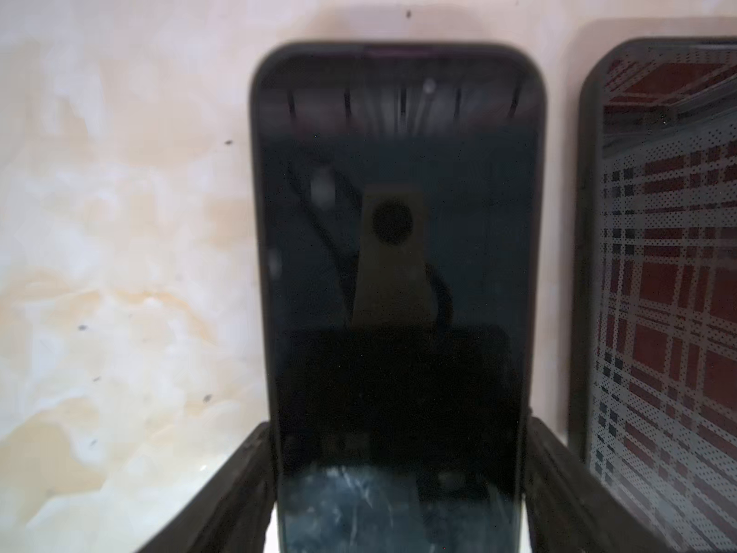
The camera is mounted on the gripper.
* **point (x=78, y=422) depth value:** 11.5 centimetres
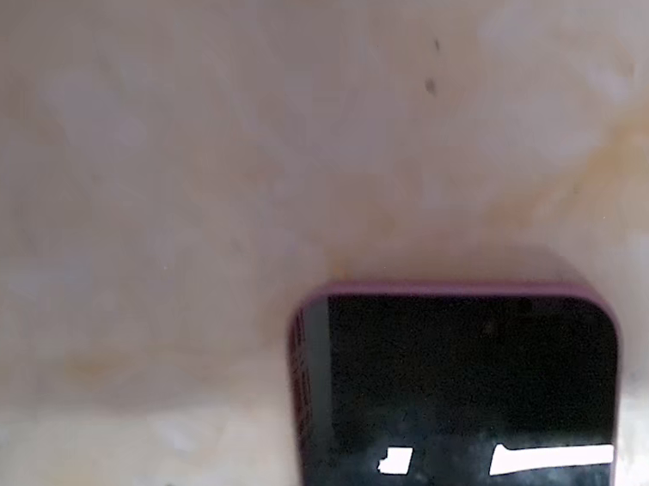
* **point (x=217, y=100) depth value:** 13.6 centimetres
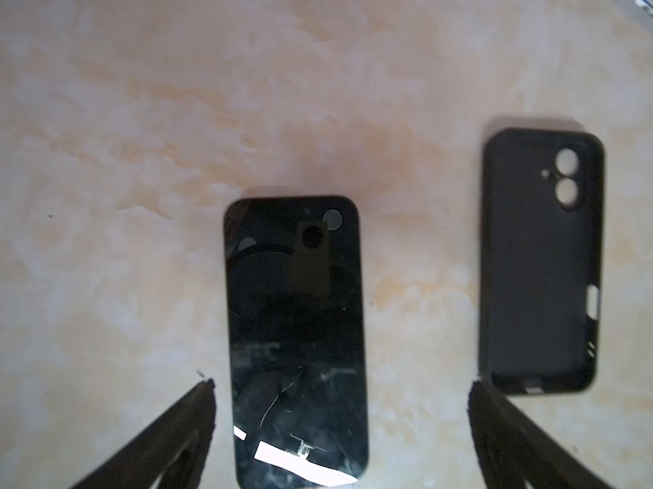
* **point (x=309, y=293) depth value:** 15.1 centimetres
